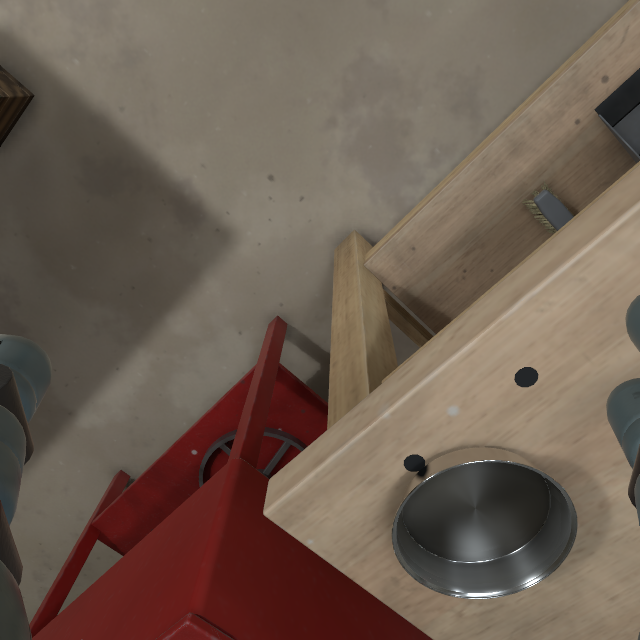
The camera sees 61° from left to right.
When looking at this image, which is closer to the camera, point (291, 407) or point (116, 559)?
point (291, 407)

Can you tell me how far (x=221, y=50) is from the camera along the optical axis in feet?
3.749

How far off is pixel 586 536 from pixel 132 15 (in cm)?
121.0

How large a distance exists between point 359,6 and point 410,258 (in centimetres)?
52.5

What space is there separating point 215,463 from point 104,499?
15.95 inches

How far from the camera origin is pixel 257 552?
0.727 meters

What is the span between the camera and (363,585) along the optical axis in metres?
0.534

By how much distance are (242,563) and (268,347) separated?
0.579 meters

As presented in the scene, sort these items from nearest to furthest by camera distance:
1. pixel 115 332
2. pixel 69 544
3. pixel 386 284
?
pixel 386 284, pixel 115 332, pixel 69 544

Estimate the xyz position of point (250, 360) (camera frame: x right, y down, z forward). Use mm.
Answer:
(-183, 107, 1438)

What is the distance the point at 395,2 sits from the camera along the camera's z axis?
3.597 ft

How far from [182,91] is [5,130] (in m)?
0.401

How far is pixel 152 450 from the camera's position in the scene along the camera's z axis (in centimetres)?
156.7

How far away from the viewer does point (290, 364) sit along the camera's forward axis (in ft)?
4.719

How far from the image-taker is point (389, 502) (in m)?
0.491

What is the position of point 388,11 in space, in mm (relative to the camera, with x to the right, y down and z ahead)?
(139, -624, 1103)

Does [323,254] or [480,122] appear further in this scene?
[323,254]

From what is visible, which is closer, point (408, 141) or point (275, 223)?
point (408, 141)

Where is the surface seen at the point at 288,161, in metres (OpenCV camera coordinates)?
(-0.071, -0.357, 1.229)

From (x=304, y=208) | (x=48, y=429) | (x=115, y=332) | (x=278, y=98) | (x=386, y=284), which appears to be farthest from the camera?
(x=48, y=429)

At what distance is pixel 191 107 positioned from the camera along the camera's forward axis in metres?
1.190

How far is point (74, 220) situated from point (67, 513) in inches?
36.68

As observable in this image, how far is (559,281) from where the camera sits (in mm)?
402
